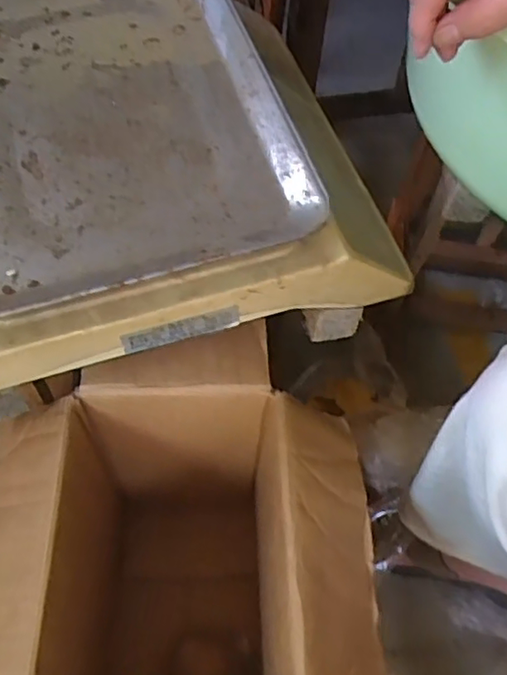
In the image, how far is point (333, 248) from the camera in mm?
387

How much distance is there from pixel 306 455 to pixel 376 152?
786 mm

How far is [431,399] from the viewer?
934 mm

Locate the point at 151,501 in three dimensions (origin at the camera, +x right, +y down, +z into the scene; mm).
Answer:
(-117, 187, 682)

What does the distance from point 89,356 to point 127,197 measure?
10.7 cm

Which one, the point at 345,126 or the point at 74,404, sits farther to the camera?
the point at 345,126

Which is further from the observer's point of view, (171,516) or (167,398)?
(171,516)

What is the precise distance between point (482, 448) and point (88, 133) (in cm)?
32.7

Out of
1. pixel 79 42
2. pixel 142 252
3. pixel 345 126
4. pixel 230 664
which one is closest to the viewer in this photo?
pixel 142 252

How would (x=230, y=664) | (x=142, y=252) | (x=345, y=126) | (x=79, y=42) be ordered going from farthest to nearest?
1. (x=345, y=126)
2. (x=230, y=664)
3. (x=79, y=42)
4. (x=142, y=252)

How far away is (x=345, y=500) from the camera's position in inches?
18.34

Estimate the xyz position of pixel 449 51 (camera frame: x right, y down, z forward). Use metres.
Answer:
(0.112, -0.164, 0.332)

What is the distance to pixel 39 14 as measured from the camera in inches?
18.20

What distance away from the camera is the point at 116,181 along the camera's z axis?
0.385m

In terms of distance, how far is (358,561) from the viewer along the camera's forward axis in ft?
1.478

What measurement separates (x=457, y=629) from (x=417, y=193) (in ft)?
1.943

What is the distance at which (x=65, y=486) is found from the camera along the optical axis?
1.436 feet

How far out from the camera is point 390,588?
0.705 m

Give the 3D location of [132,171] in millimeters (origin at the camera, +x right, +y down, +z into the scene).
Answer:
(-82, -112, 389)

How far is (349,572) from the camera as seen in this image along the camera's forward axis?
0.440 meters

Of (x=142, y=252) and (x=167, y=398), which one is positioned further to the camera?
(x=167, y=398)

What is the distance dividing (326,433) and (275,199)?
0.700ft

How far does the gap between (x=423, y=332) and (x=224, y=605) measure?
46.8cm
